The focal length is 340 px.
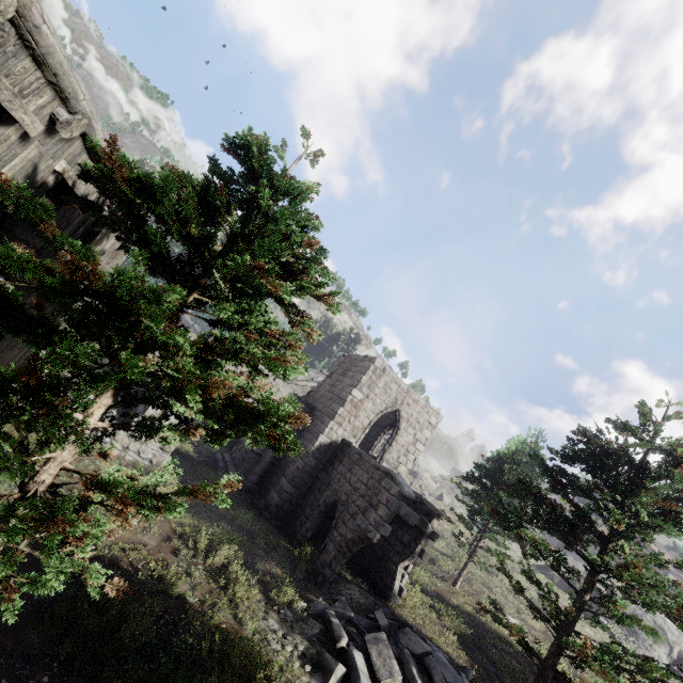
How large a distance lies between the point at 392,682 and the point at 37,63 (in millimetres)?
13813

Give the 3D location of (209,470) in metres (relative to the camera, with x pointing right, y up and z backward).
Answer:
(-7.08, -6.91, -18.34)

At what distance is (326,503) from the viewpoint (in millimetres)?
15469

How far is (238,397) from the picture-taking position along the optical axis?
17.2 feet

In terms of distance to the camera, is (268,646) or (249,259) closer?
(249,259)

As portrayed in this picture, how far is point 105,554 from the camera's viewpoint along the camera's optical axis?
29.6 feet

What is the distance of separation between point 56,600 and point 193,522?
5649 mm

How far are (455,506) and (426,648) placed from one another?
49.2 meters

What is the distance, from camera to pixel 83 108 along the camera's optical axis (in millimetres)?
5137

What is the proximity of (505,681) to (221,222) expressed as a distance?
18.4 meters

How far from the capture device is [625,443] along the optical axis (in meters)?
10.3

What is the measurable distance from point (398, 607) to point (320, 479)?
6.04 metres

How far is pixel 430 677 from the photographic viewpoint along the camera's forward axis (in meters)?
9.41

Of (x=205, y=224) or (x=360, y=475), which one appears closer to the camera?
(x=205, y=224)

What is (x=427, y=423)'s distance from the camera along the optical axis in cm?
2031

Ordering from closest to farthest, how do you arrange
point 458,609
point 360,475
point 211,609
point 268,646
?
point 268,646
point 211,609
point 360,475
point 458,609

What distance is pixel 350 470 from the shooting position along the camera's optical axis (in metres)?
15.8

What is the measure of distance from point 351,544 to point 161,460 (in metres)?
9.42

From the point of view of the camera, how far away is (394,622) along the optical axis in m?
11.1

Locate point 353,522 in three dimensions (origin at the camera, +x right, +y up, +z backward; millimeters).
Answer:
(484, -7134, -13469)

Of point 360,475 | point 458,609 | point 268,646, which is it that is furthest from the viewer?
point 458,609

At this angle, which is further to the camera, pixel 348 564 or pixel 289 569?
pixel 348 564

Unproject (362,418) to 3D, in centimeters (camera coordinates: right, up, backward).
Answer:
(113, -421, -1858)
